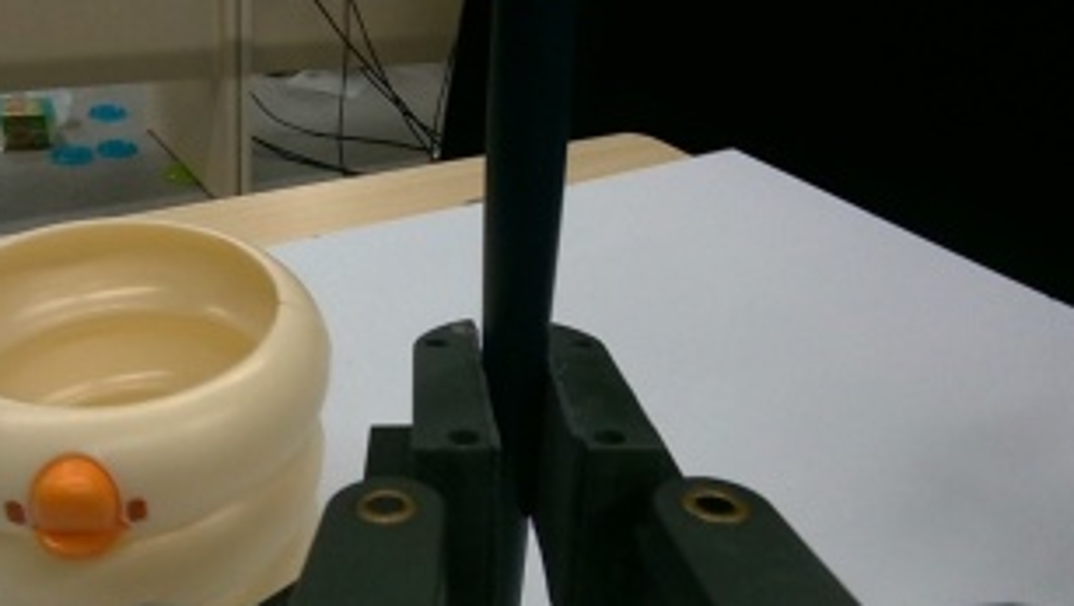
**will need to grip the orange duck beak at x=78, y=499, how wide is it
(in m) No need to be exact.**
Somewhere near 0.02 m.

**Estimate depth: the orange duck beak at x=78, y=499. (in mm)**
The depth is 146 mm.

